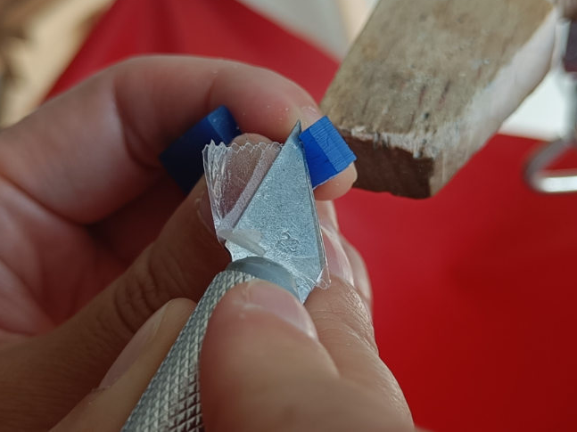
What's the straight distance from the tape wrapped around blade located at (236, 186) over to the clear tape on blade located at (267, 211) in centimeters?
Around 0.6 centimeters.

What is the depth value of the clear tape on blade located at (267, 211) in centimeters?
9.2 centimeters.

Is it the tape wrapped around blade located at (236, 186) or the point at (152, 128) that's farther from the camera?
Probably the point at (152, 128).

Using depth, how far is the point at (247, 195) from the point at (441, 69) in centimeters?
Looks like 2.9 centimeters.

Let me know the depth of the point at (575, 334). [centimeters]
Close to 13.2 centimeters.

Work out how far the point at (247, 195) is from the camera's viewpoint. [centimeters]
Depth: 9.4 centimeters.

In three-dimensional space, how far apart are the point at (575, 334) and the point at (152, 128) in centimeters?
~7.8 centimeters

